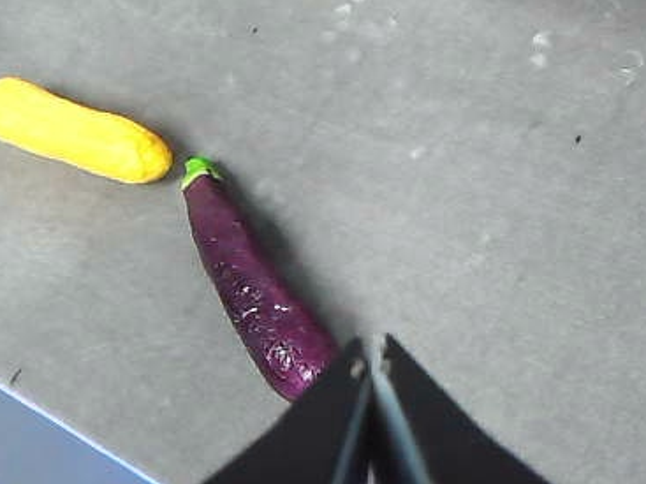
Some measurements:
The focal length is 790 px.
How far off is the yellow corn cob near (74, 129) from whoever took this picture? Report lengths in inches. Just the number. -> 18.3
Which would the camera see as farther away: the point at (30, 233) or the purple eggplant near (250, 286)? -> point at (30, 233)
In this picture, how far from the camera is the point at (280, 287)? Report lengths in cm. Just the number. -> 39.0
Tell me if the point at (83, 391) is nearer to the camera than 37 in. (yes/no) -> yes
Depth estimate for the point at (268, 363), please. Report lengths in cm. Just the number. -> 37.8
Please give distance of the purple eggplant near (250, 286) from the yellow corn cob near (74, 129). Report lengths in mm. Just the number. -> 156
